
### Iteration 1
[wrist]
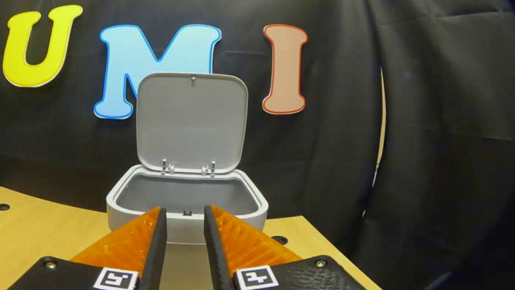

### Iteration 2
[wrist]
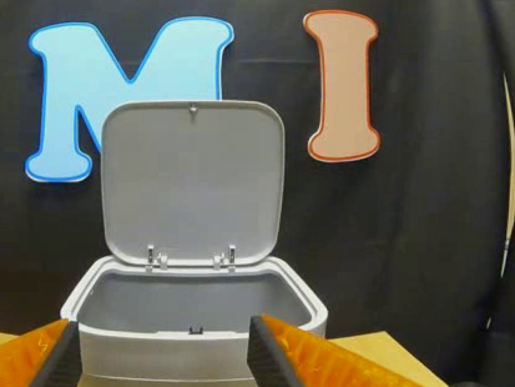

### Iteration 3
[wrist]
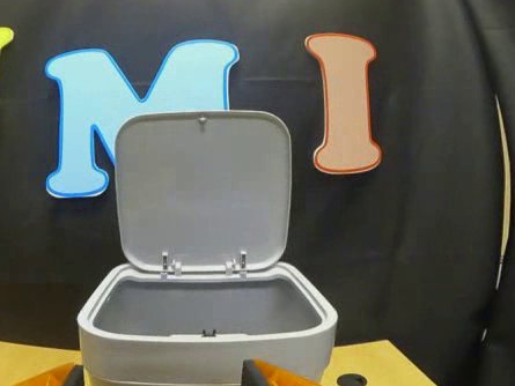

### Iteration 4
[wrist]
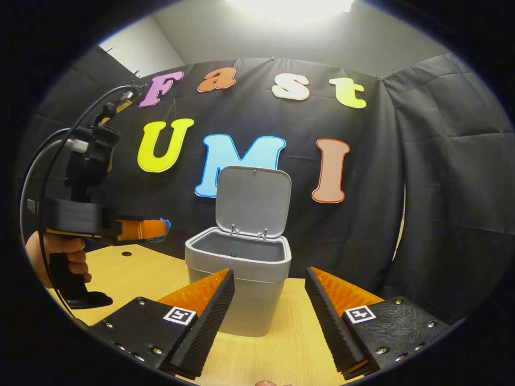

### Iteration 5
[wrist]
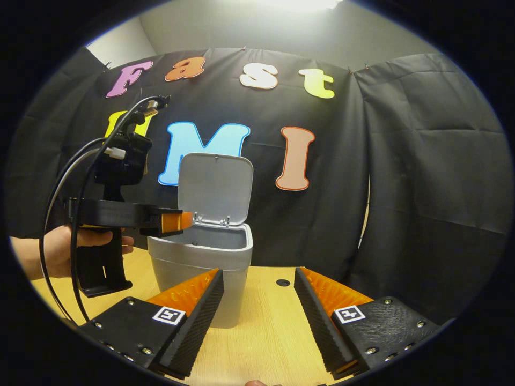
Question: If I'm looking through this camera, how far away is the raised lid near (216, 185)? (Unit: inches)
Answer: 16.5 inches.

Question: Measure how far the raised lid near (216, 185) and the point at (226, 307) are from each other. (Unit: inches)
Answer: 12.9 inches.

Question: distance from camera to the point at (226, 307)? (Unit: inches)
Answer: 10.9 inches.

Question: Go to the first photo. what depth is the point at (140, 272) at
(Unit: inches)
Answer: 2.8 inches.

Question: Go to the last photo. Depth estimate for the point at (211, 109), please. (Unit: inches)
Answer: 23.6 inches.

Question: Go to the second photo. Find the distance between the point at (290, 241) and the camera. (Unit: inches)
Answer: 27.2 inches.

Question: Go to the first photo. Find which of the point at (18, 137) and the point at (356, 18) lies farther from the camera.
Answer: The point at (356, 18).

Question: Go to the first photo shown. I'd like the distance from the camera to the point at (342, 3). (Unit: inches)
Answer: 25.8 inches.

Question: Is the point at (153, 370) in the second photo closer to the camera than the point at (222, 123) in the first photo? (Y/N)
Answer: Y.

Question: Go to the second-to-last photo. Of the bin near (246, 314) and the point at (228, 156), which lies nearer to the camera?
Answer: The bin near (246, 314).

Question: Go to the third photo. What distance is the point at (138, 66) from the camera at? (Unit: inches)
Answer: 22.1 inches.

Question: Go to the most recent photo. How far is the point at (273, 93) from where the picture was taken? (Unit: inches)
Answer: 24.9 inches.

